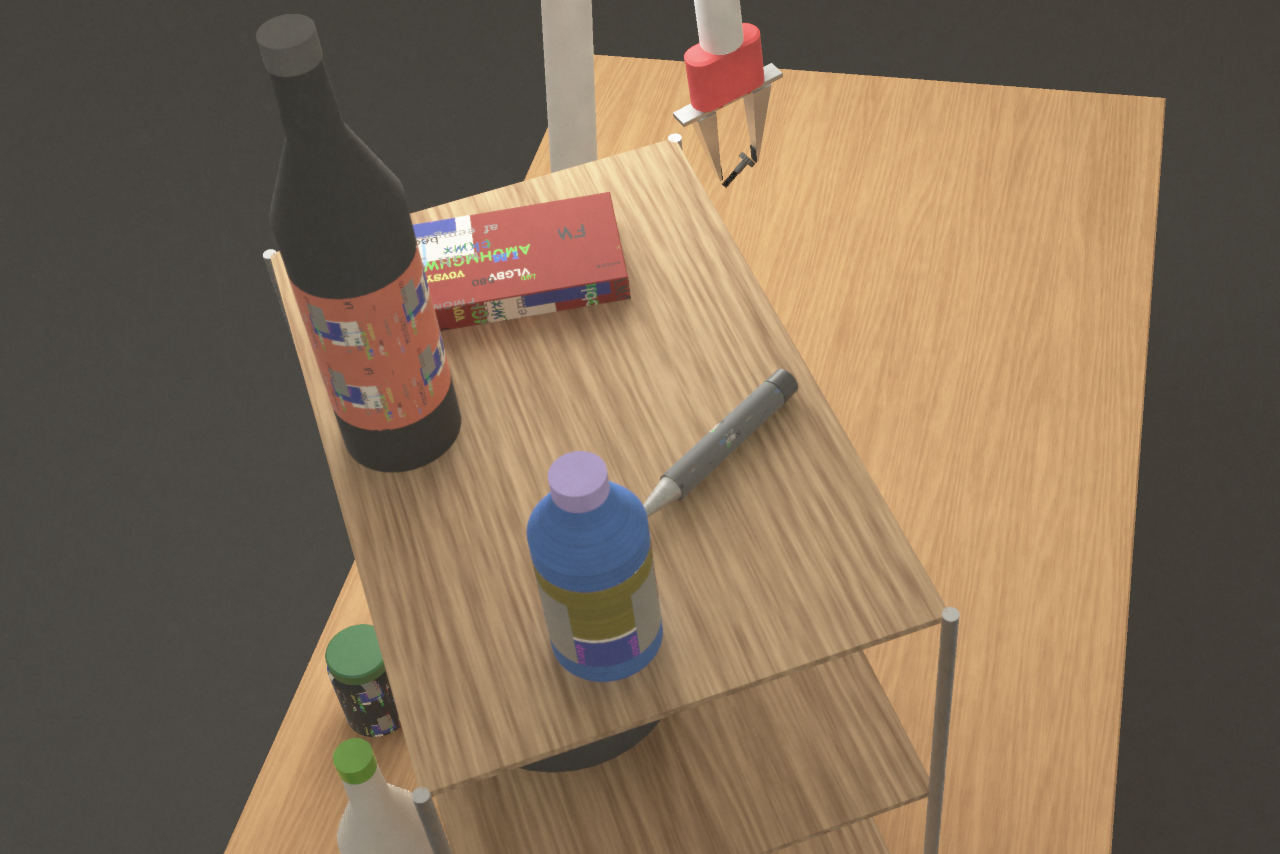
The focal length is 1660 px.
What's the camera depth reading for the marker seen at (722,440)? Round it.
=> roughly 1.0 m
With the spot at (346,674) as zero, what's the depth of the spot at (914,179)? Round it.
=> roughly 0.5 m
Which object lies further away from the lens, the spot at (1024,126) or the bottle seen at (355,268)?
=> the spot at (1024,126)
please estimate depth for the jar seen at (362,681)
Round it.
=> roughly 1.5 m
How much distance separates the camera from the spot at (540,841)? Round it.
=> roughly 1.1 m
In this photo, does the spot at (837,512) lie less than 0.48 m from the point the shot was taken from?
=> no
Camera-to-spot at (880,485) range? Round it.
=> roughly 1.8 m
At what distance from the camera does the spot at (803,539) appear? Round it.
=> roughly 1.0 m
